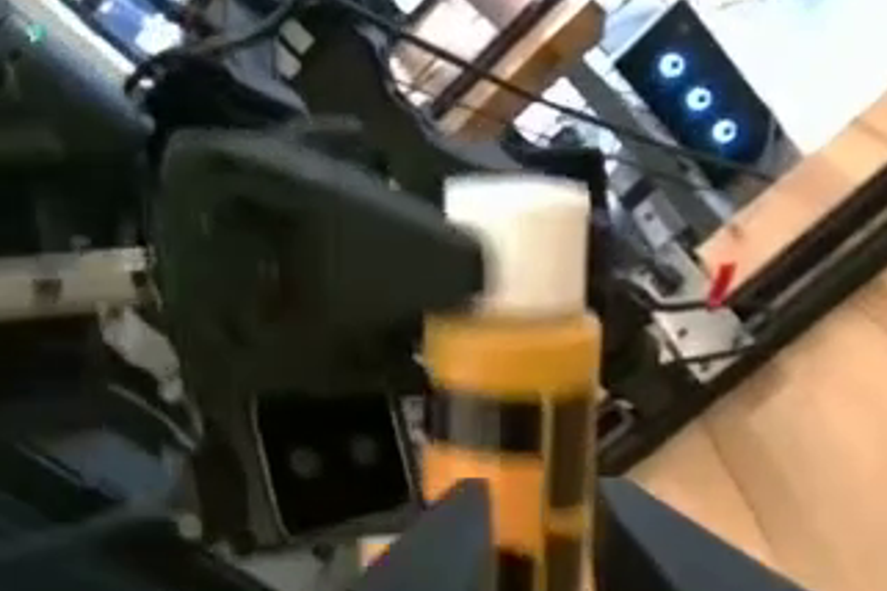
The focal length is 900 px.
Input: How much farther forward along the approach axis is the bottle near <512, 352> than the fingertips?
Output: Estimated 2.0 inches.
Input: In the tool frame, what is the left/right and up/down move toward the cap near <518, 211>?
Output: Go 0.1 inches left and 1.0 inches up.
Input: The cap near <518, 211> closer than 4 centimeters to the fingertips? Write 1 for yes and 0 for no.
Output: 0
